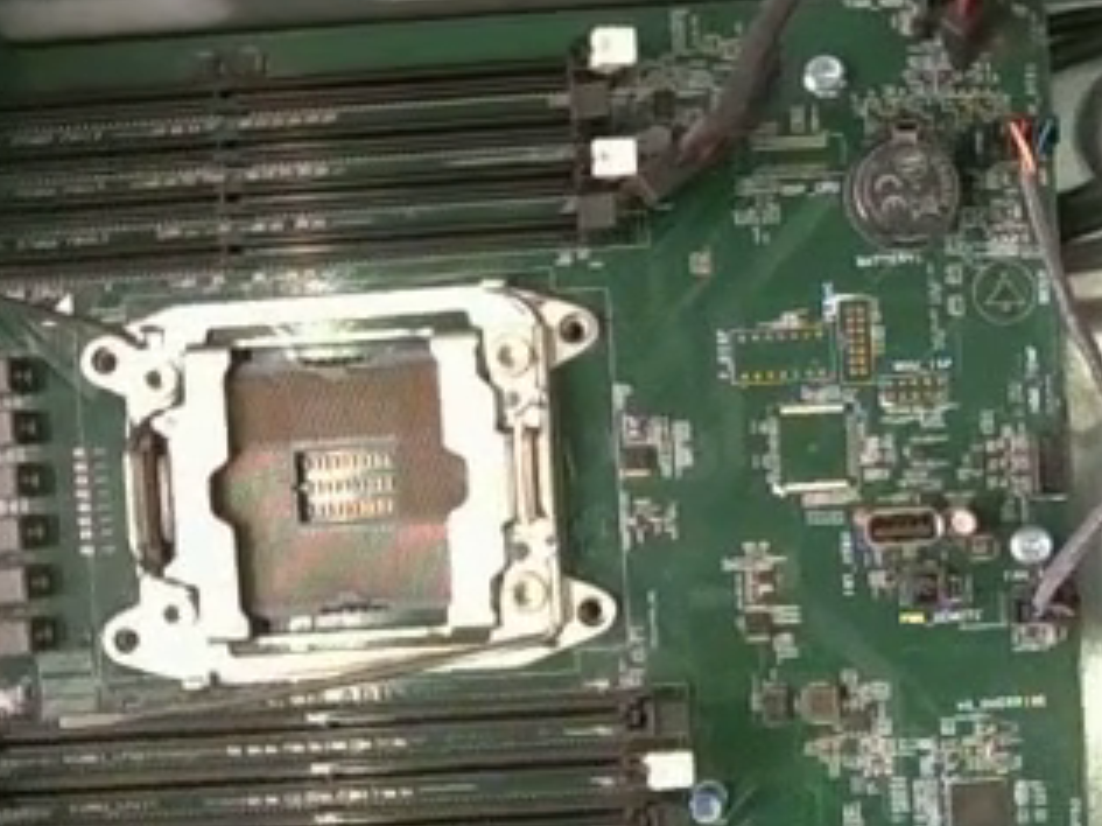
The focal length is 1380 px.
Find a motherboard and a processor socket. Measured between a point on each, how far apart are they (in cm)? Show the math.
Motherboard: at (260, 565), depth ≈ 27.4 cm
Processor socket: at (337, 456), depth ≈ 27.4 cm
Difference in the image plane ≈ 2.7 cm
Depth difference = 27.4 - 27.4 = 0.0 cm
Total distance = √(difference in the image plane² + depth difference²) = √(2.7² + 0.0²) = 2.7 cm
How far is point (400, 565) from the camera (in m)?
0.274
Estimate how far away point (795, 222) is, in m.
0.274
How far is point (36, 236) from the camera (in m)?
0.274
